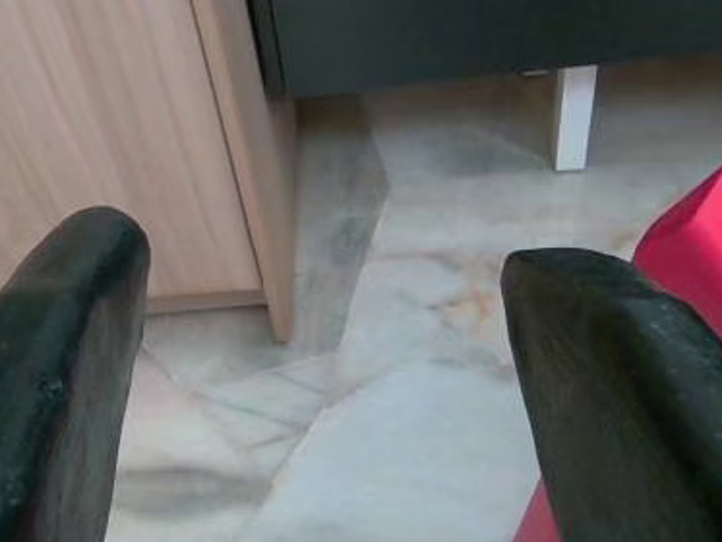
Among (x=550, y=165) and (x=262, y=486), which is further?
(x=550, y=165)

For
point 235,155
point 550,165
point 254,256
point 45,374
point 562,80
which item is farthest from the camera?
point 550,165

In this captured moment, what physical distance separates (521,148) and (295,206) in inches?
13.12

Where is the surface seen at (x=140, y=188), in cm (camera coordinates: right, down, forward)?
(-20.9, -7.8, 72.2)

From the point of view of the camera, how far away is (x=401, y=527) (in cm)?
73.1

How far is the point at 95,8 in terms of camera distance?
0.592 metres

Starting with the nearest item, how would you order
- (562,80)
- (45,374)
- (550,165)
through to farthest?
(45,374), (562,80), (550,165)

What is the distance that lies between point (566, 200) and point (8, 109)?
2.229 feet

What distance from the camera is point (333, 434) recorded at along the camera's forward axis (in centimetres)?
80.1

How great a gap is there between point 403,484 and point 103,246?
70.4 cm

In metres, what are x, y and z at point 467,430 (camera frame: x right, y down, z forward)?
(0.102, 0.155, 0.796)

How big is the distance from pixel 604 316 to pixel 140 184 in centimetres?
68.4

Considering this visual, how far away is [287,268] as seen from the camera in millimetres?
906

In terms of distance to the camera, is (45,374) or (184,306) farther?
(184,306)

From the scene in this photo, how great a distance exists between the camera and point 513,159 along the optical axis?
109.0 cm

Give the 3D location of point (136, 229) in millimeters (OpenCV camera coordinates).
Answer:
(-30, -6, 101)

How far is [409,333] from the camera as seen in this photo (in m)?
0.886

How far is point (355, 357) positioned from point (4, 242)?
0.390 m

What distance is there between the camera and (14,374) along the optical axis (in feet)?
0.204

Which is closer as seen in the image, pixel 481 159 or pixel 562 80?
pixel 562 80

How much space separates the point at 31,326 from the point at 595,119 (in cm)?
115.0

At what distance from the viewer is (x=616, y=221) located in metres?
0.983

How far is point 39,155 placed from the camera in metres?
0.689
